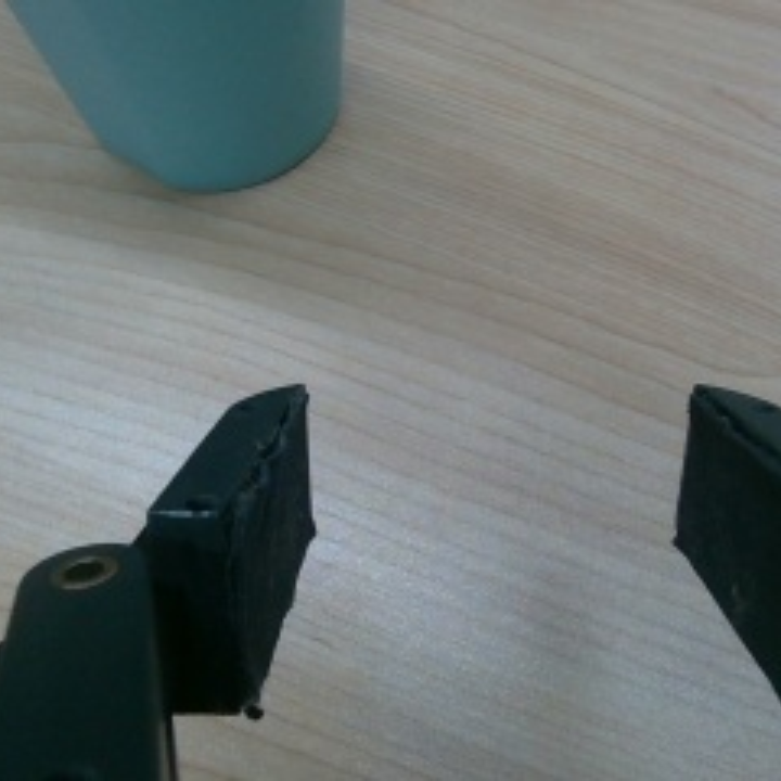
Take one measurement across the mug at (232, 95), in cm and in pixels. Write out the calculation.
Real span ≈ 6.6 cm
Edge pixels: (69, 95), (340, 95)
Span in pixels = 340 - 69 = 271 px
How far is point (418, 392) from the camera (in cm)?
16.3
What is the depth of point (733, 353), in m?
0.171
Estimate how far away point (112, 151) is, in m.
0.190
